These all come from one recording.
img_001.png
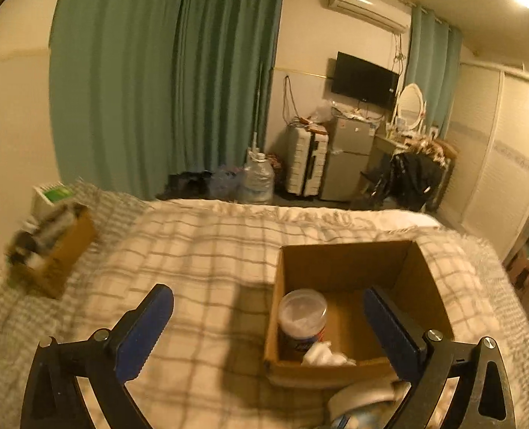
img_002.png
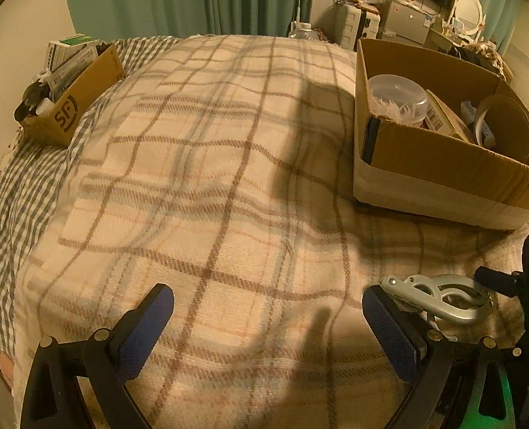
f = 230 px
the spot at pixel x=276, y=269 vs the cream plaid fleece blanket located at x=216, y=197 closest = spot at pixel x=276, y=269
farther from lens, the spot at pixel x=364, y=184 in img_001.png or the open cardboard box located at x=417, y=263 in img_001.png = spot at pixel x=364, y=184 in img_001.png
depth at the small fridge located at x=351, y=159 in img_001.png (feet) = 6
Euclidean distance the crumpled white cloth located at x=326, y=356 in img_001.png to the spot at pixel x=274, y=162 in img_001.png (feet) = 6
